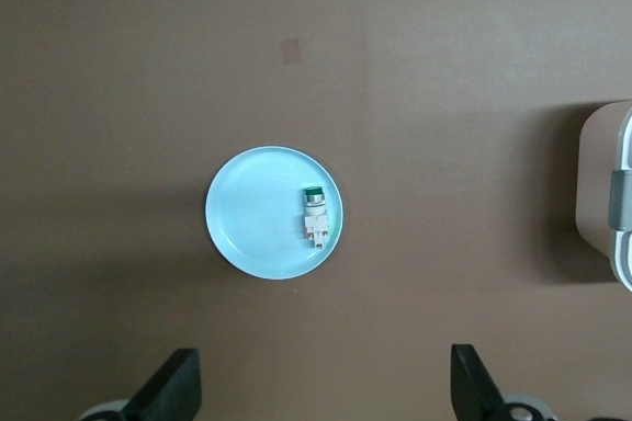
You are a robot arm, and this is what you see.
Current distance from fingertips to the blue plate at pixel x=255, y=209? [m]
0.438
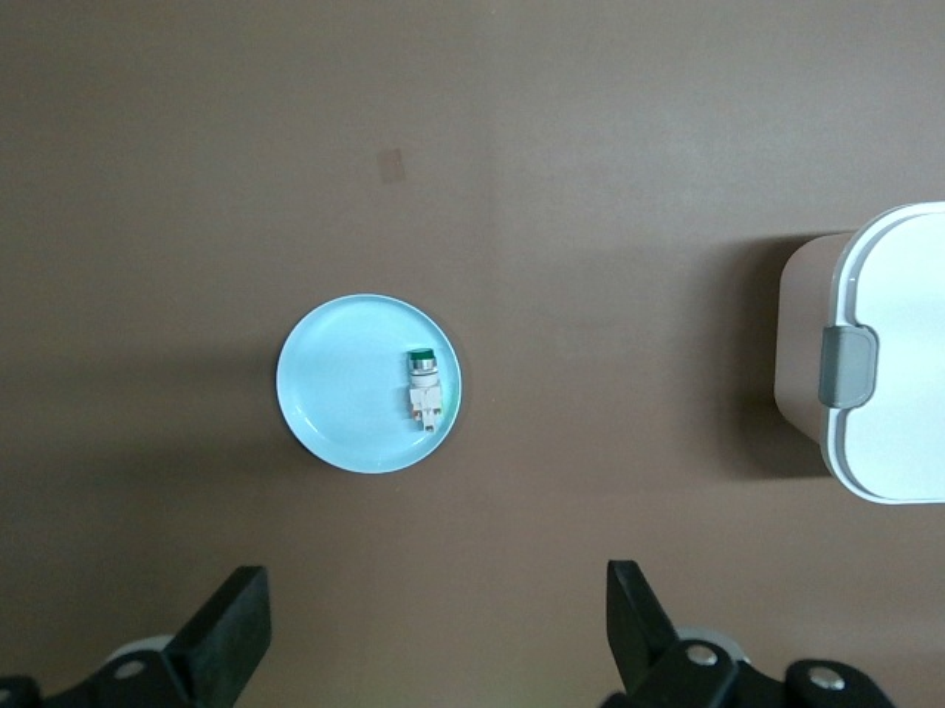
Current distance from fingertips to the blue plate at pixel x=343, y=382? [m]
0.438
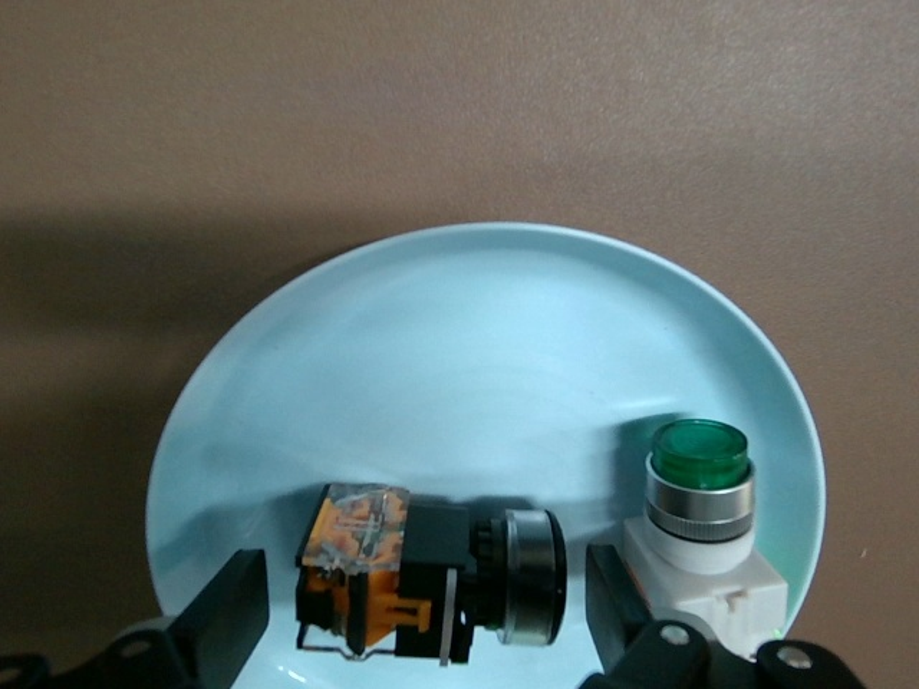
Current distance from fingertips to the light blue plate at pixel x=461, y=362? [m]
0.062
